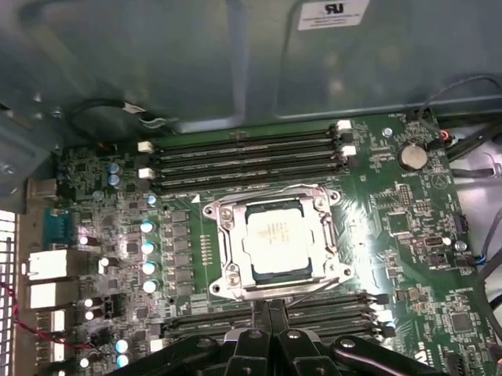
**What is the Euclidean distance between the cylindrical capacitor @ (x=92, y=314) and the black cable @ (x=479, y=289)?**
Close to 269 millimeters.

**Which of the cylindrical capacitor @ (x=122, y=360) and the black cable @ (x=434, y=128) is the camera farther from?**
That would be the black cable.

